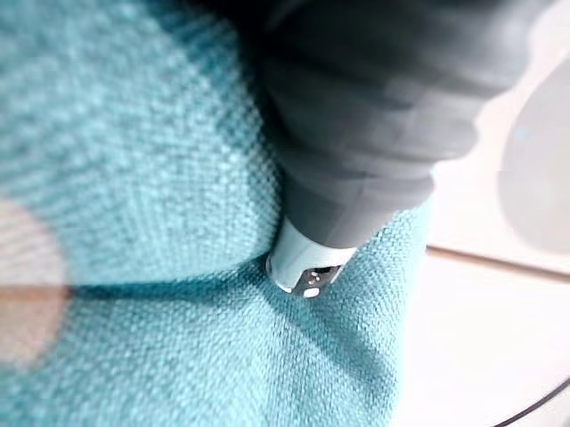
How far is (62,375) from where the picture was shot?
0.084 m

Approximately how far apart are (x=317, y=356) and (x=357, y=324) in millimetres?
24

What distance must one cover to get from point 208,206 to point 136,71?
35 mm

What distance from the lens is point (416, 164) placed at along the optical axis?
70 millimetres

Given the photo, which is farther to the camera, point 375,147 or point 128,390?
point 128,390

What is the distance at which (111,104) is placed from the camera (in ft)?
0.205

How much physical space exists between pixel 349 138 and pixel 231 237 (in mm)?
48

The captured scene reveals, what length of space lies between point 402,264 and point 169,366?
0.092 meters

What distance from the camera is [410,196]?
0.077m

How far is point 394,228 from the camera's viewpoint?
0.306 feet

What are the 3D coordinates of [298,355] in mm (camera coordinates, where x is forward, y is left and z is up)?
(112, -3, -56)

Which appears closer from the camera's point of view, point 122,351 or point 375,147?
point 375,147

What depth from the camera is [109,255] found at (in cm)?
8.1

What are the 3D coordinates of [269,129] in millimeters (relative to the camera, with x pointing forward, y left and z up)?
(79, 7, 27)

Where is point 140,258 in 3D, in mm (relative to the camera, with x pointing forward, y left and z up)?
(83, 47, -12)

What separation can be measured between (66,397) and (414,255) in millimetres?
126

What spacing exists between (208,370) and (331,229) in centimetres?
7.3

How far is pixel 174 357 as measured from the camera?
9.8 centimetres

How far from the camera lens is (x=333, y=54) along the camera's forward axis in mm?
60

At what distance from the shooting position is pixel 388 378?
0.338ft

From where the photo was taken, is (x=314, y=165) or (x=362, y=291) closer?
(x=314, y=165)
